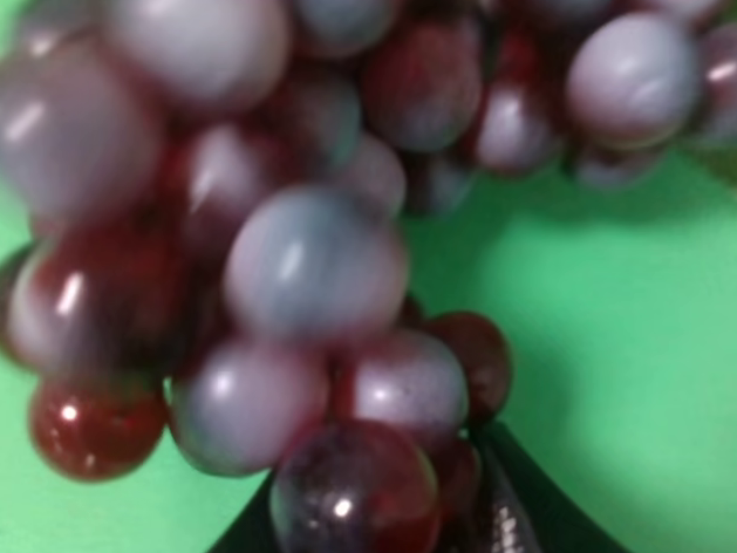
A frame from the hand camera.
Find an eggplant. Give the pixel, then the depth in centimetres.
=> no eggplant in view
Checking: how far is the point at x=465, y=172 from my camera right now? In centimetres, please. Leave out the unit.
=> 13.5
Which has the larger depth value, the point at x=420, y=397 or the point at x=694, y=297?
=> point at x=694, y=297
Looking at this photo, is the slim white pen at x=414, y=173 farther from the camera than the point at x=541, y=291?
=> slim white pen not visible
At which pixel can you see the grapes, and how far away, in centimetres?
=> x=311, y=278, 9.0 centimeters
